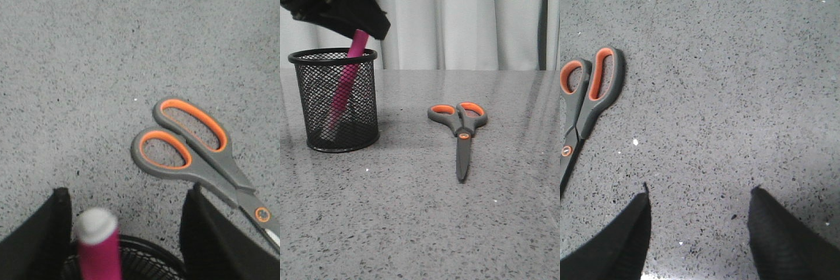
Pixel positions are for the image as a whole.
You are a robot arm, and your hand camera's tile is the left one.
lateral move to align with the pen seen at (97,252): Left by 11 mm.
